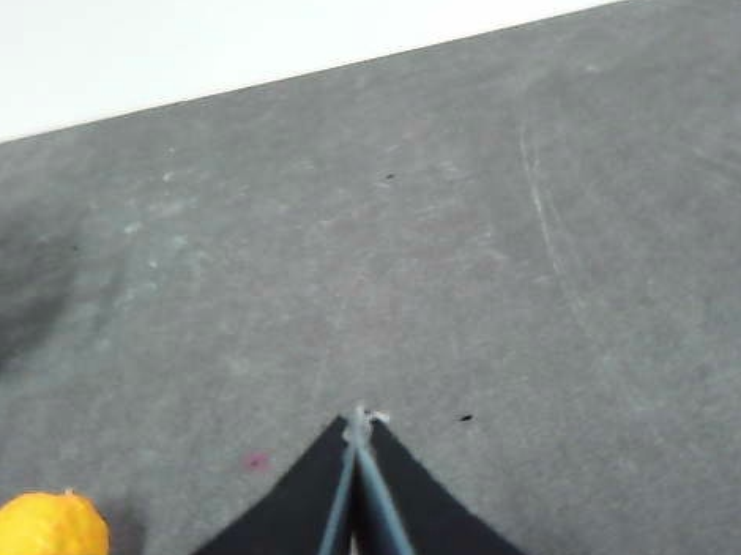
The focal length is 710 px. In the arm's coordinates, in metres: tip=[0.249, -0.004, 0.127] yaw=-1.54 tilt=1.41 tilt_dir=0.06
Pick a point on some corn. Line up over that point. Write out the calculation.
Corn: at (29, 538)
Going straight down, the gripper lands: below the picture
Offset right in the picture ~ -0.122 m
Offset up in the picture ~ 0.055 m
Picture right, in the arm's axes = (cos(yaw), sin(yaw)) = (cos(-1.54), sin(-1.54)) = (0.031, -1.000)
Picture up, in the arm's axes = (-sin(yaw), cos(yaw)) = (1.000, 0.031)
Move = offset right * picture right + offset up * picture up = -0.122 * (0.031, -1.000) + 0.055 * (1.000, 0.031) = (0.051, 0.124) m
New position = tip + move = (0.249, -0.004) + (0.051, 0.124) = (0.300, 0.120) m
Length of the move = sqrt(0.051**2 + 0.124**2) = 0.134 m
Lined up before the move (within 0.02 m)? 0.134 >= 0.02, so no
